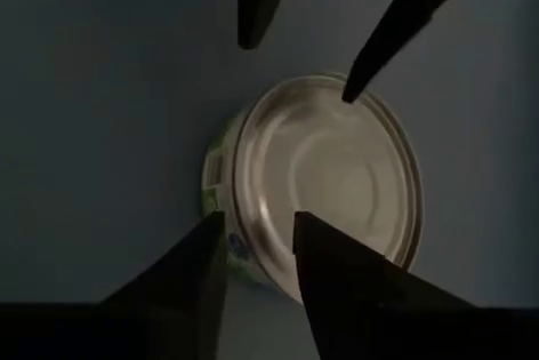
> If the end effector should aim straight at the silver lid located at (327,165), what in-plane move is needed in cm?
Aligning the claw with the silver lid located at (327,165) in the gripper's frame takes 2.8 cm to the right and 0.7 cm up.
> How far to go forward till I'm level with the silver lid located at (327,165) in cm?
The remaining forward travel before the fingers are even with the silver lid located at (327,165) is 3.1 cm.
